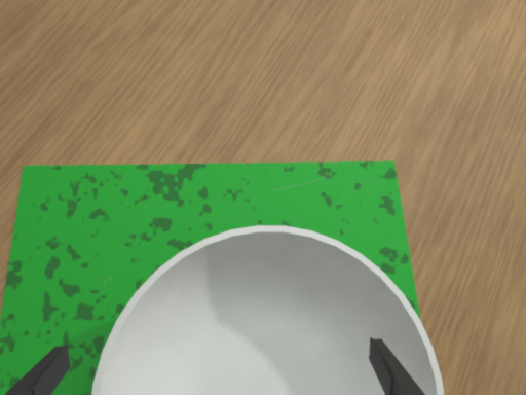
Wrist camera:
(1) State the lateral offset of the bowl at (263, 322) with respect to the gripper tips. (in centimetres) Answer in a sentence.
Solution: The side offset from the fingertips to the bowl at (263, 322) works out to 1.5 centimetres right.
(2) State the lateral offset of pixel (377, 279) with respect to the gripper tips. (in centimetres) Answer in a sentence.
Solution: The side offset from the fingertips to pixel (377, 279) works out to 6.8 centimetres right.
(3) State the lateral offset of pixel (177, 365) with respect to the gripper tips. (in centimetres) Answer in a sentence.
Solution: The side offset from the fingertips to pixel (177, 365) works out to 2.8 centimetres left.
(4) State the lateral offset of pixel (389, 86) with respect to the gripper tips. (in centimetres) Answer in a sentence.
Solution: The side offset from the fingertips to pixel (389, 86) works out to 10.2 centimetres right.
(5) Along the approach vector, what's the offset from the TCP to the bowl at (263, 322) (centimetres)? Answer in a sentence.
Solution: Depth-wise, along the approach, the bowl at (263, 322) lies in front of the fingers by 8.2 centimetres.
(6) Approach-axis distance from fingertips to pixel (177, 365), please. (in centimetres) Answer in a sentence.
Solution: Along the tool axis, pixel (177, 365) sits beyond the tool tip by 6.6 centimetres.
